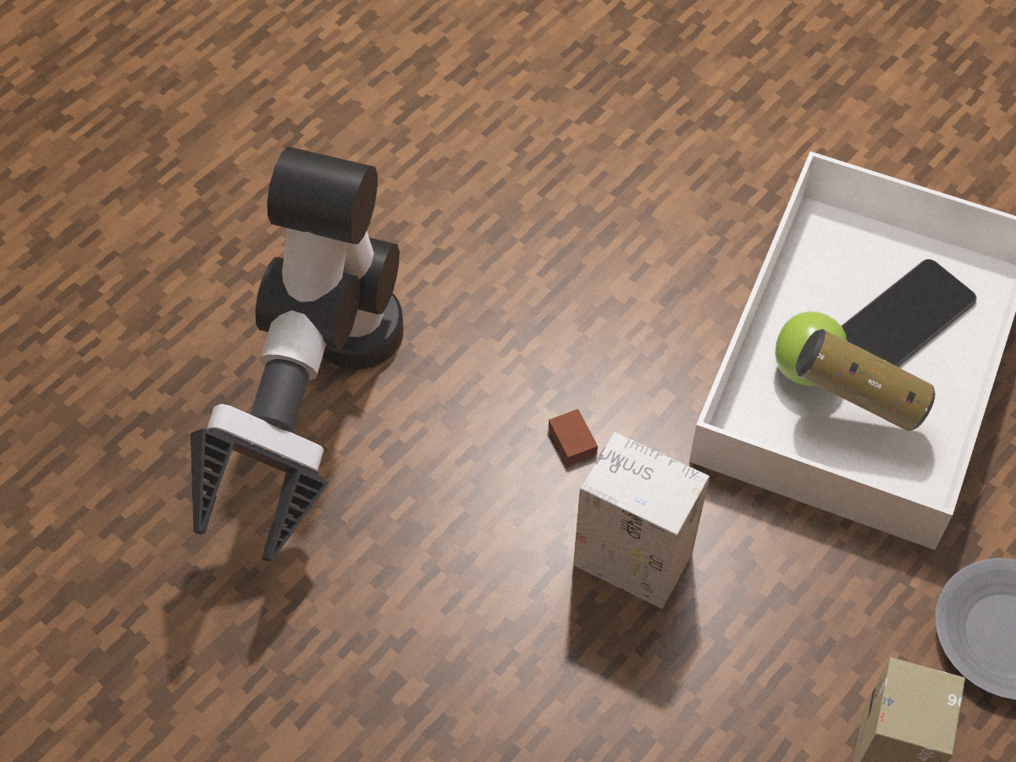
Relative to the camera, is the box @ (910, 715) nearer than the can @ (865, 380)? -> yes
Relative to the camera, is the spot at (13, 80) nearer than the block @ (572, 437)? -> no
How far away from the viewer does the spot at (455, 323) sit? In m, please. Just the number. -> 1.80
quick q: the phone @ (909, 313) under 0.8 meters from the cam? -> no
